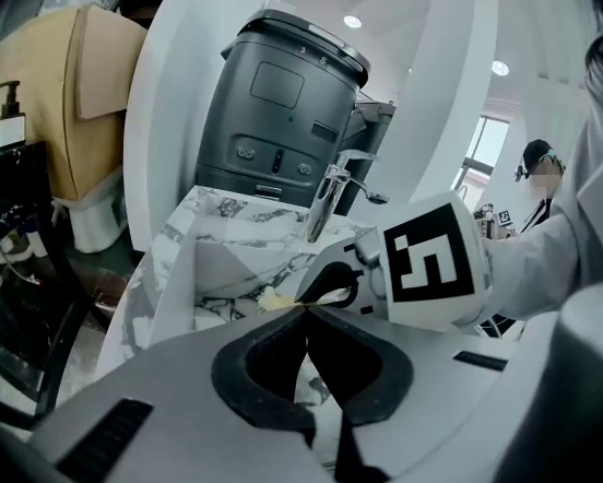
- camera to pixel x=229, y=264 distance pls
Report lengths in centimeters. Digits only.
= 25.8
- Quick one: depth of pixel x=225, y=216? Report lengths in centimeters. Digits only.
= 29.0
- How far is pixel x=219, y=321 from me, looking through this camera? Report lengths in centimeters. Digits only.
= 25.9
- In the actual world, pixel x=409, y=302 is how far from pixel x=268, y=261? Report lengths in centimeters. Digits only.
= 22.4
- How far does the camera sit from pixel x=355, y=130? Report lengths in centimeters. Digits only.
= 84.4
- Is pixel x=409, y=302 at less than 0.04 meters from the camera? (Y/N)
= N
